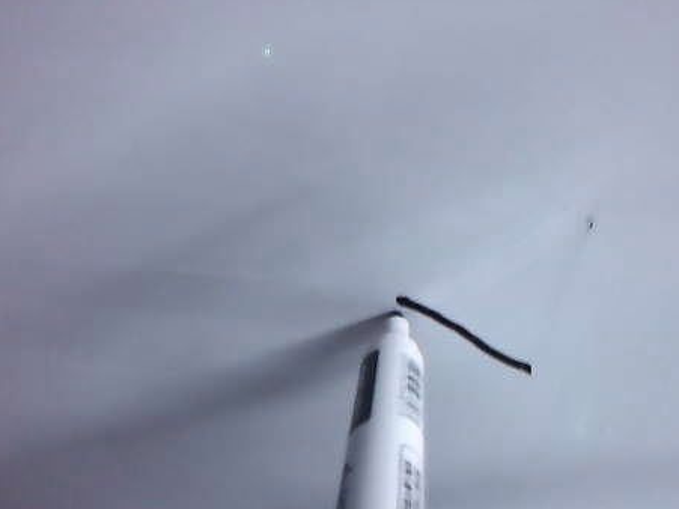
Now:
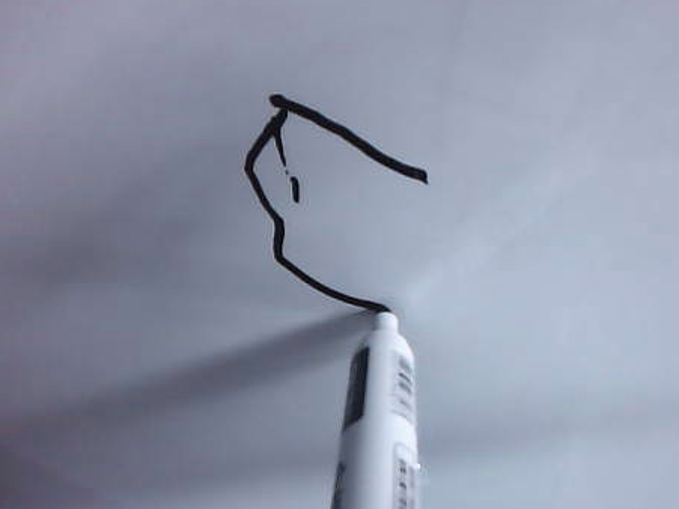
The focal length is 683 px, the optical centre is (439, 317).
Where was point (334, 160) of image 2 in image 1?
[447, 350]
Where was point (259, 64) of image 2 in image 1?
[391, 271]
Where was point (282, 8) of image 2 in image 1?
[418, 233]
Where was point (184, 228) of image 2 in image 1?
[297, 391]
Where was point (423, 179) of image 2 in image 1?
[527, 372]
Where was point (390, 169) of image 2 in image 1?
[497, 361]
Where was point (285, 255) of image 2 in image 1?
hidden
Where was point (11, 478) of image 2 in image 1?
out of view
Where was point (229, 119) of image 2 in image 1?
[356, 310]
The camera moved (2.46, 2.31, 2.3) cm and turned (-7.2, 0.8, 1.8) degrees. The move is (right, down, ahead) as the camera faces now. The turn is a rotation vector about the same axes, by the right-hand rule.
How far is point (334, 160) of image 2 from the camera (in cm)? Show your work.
In image 1: (447, 350)
Lens distortion: small
With the camera's turn undone = (447, 350) rotated by (7.2, -0.8, -1.8) degrees = (437, 264)
Parallax in y = 264 − 160 = 104 px
Pixels from centre = 264 − 317 = -53 px
Depth = (focal length × move down − pixels from centre × move ahead) ÷ parallax = (683 × 2.31 − (-53) × 2.3) ÷ 104 = (1577.73 − (-121.9)) ÷ 104 = 1699.63 ÷ 104 = 16.3 cm
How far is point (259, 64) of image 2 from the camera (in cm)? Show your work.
In image 1: (391, 271)
Lens distortion: small
With the camera's turn undone = (391, 271) rotated by (7.2, -0.8, -1.8) degrees = (378, 185)
Parallax in y = 185 − 64 = 121 px
Pixels from centre = 185 − 317 = -132 px
Depth = (focal length × move down − pixels from centre × move ahead) ÷ parallax = (683 × 2.31 − (-132) × 2.3) ÷ 121 = (1577.73 − (-303.6)) ÷ 121 = 1881.33 ÷ 121 = 15.5 cm
